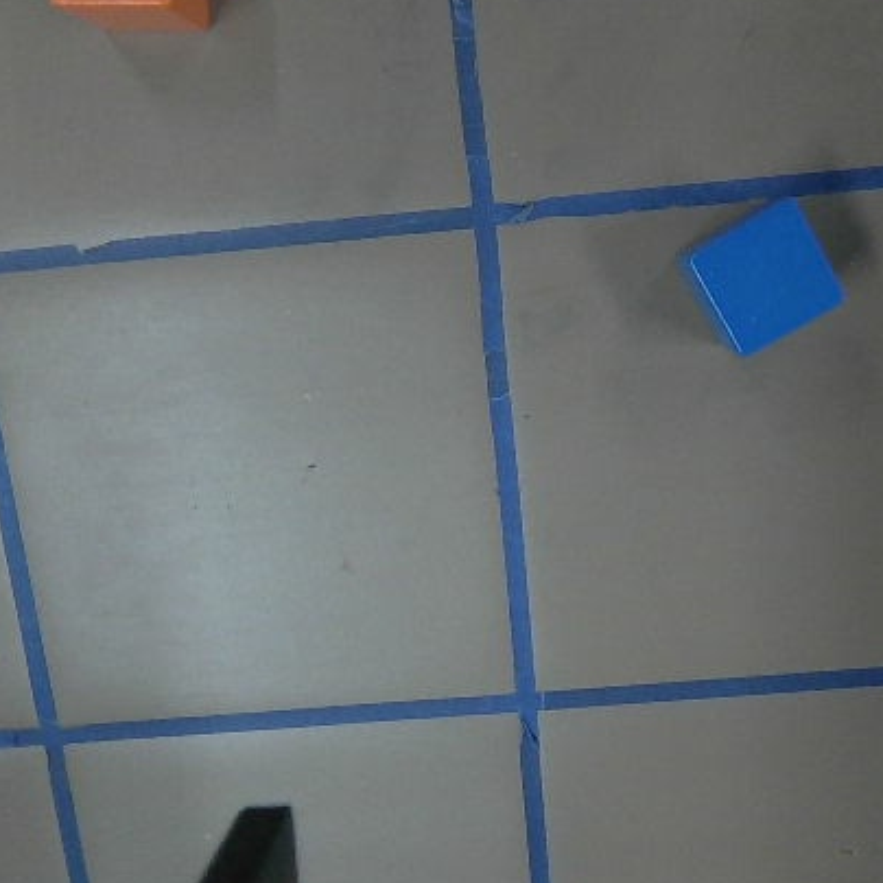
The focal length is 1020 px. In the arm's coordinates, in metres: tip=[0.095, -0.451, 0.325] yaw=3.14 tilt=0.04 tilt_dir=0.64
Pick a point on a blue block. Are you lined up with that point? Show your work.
Blue block: pixel (763, 276)
Spot straight below the gripper: (569, 484)
Gap right in the picture: about 0.081 m
Gap up in the picture: about 0.095 m
Picture right, in the arm's axes = (cos(yaw), sin(yaw)) = (cos(3.14), sin(3.14)) = (-1.000, 0.002)
Picture up, in the arm's axes = (-sin(yaw), cos(yaw)) = (-0.002, -1.000)
Move = gap right * picture right + gap up * picture up = 0.081 * (-1.000, 0.002) + 0.095 * (-0.002, -1.000) = (-0.081, -0.095) m
Goal = tip + move = (0.095, -0.451) + (-0.081, -0.095) = (0.014, -0.546) m
Distance to move = sqrt((-0.081)^2 + (-0.095)^2) = 0.125 m
Lined up (within 0.02 m)? 0.125 >= 0.02, so no
